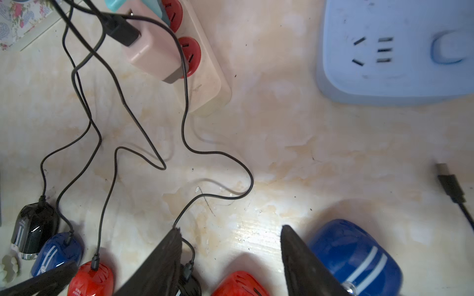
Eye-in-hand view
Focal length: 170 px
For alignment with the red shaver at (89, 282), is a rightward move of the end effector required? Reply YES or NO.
NO
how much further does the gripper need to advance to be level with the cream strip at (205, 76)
approximately 0.100 m
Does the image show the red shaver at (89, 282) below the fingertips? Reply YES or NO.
YES
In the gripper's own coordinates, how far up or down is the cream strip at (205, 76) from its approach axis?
0.070 m up
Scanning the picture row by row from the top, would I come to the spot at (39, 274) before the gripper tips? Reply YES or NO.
NO
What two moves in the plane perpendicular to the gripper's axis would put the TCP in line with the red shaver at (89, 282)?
0.174 m left and 0.147 m down
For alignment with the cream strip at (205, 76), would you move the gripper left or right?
left
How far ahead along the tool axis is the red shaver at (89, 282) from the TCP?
approximately 0.047 m
